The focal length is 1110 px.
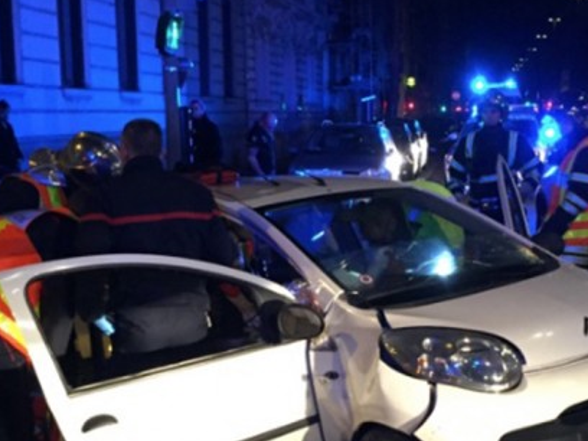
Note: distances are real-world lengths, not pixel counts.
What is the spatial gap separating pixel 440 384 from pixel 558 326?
63 cm

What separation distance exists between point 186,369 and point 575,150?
4757 millimetres

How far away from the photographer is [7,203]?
216 inches

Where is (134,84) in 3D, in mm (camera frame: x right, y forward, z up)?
(-3124, 22455, 2661)

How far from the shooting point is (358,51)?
54.4 m

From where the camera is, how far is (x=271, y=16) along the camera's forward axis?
36.0 m

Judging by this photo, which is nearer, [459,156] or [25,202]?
[25,202]

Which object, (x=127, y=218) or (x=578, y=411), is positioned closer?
(x=578, y=411)

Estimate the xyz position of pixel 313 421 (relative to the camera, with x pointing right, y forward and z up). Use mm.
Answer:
(84, 4778, -870)

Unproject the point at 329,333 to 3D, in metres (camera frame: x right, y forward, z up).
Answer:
(0.15, 4.77, -0.49)

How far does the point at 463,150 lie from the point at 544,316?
602cm

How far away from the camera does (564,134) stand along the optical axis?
1300 cm

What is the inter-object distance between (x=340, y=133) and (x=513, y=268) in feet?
47.4

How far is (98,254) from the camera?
190 inches

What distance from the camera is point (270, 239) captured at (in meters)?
5.25

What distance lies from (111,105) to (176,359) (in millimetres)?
16295

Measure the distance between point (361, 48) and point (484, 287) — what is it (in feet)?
166

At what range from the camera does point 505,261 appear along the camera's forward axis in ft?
18.0

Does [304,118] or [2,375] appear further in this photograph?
[304,118]

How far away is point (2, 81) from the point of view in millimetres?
16373

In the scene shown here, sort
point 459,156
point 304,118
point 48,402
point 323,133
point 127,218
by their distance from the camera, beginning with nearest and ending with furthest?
1. point 48,402
2. point 127,218
3. point 459,156
4. point 323,133
5. point 304,118

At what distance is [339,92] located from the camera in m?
50.6

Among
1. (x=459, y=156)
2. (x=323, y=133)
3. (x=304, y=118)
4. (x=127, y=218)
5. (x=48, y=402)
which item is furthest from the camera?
(x=304, y=118)
